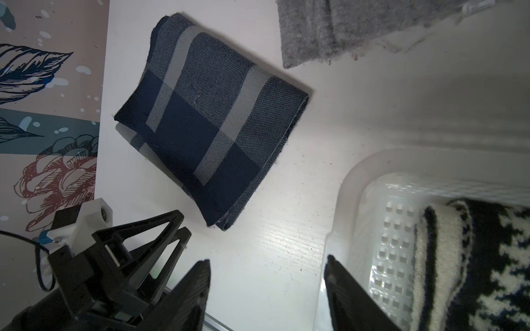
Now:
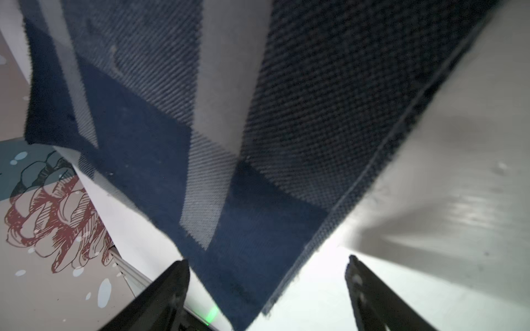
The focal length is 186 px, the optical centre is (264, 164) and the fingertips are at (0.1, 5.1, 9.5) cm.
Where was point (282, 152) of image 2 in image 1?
[250, 140]
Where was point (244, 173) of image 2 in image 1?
[234, 148]
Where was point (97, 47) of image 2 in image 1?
[189, 93]
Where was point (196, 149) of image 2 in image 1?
[217, 137]
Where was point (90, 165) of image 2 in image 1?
[141, 141]
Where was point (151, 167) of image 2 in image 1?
[188, 145]
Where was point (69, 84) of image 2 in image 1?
[157, 100]
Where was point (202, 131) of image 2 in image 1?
[223, 131]
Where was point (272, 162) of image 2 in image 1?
[245, 144]
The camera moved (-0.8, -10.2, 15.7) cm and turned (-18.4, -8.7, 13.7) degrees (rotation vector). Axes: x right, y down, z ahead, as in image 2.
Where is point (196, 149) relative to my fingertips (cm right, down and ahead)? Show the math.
Same point in image 1: (217, 137)
Lens distortion: small
Without the rotation = (217, 137) rotated by (18.4, 8.7, -13.7) degrees = (230, 83)
Disparity in y = 83 − 149 = -66 px
Pixels from centre = 83 − 164 = -81 px
Depth = (focal length × move down − pixels from centre × move ahead) / disparity = (186 × (-10.2) − (-81) × 15.7) / (-66) = (-1897.2 − (-1271.7)) / (-66) = -625.5 / (-66) = 9.5 cm
Right of the camera = (x − centre x) × depth / focal length = (196 − 264) × 9.5 / 186 = -3.5 cm
Down from the camera = (y − centre y) × depth / focal length = (149 − 164) × 9.5 / 186 = -0.8 cm
Offset = (right, down, depth) − fingertips = (-3.5, -0.8, 9.5) − (0.1, 5.1, 9.5) = (-3.6, -5.9, 0.0) cm
If I closed now, would that point be between the fingertips? no
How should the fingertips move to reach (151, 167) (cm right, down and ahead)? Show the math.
Same point in image 1: (188, 145)
Lens distortion: small
Without the rotation = (188, 145) rotated by (18.4, 8.7, -13.7) degrees = (206, 100)
Disparity in y = 100 − 167 = -67 px
Pixels from centre = 100 − 164 = -64 px
Depth = (focal length × move down − pixels from centre × move ahead) / disparity = (186 × (-10.2) − (-64) × 15.7) / (-67) = (-1897.2 − (-1004.8)) / (-67) = -892.4 / (-67) = 13.3 cm
Right of the camera = (x − centre x) × depth / focal length = (151 − 264) × 13.3 / 186 = -8.1 cm
Down from the camera = (y − centre y) × depth / focal length = (167 − 164) × 13.3 / 186 = 0.2 cm
Offset = (right, down, depth) − fingertips = (-8.1, 0.2, 13.3) − (0.1, 5.1, 9.5) = (-8.2, -4.9, 3.8) cm
If I closed now, would that point be between the fingertips? no
